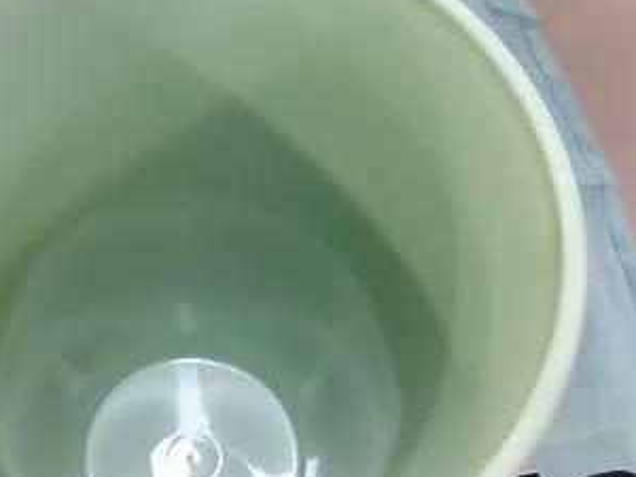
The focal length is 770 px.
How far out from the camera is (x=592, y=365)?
29.9cm

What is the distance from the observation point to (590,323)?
1.057 feet

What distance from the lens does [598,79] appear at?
15.07 inches

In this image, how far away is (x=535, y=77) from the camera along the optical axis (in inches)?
14.84

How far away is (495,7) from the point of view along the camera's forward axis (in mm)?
398

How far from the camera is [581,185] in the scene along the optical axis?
351 millimetres

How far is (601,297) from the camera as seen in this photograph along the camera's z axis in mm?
328

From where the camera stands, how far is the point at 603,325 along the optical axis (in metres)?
0.32
